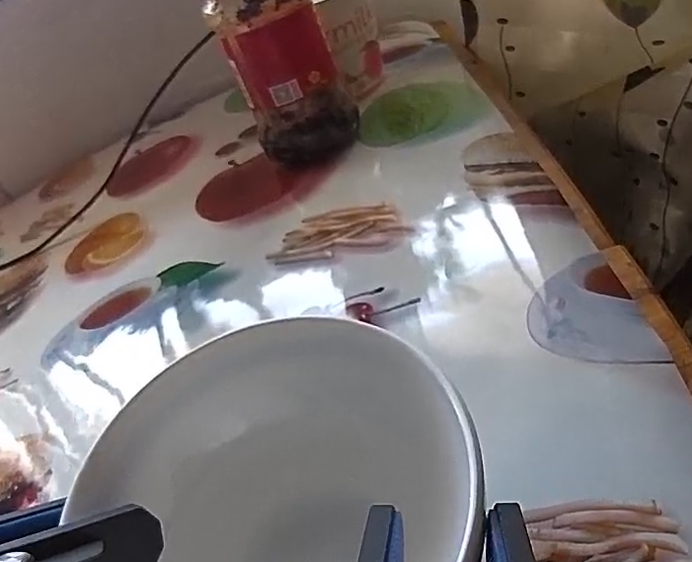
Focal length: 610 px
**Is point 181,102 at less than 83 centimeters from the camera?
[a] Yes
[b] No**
[a] Yes

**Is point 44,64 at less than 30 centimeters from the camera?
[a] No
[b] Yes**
[a] No

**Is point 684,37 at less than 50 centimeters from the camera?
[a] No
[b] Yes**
[b] Yes

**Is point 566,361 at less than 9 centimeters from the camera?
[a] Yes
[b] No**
[b] No

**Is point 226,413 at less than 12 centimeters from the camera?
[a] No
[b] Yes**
[a] No

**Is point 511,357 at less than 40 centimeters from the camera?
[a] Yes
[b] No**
[a] Yes

